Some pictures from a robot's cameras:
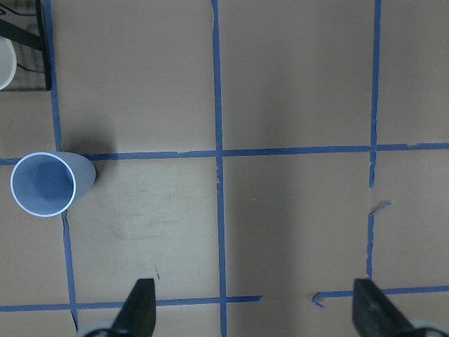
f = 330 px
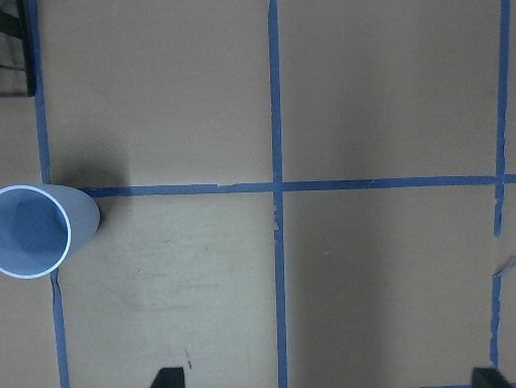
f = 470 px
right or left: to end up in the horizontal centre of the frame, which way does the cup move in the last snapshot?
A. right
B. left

A.

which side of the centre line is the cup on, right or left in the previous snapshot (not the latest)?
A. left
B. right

A.

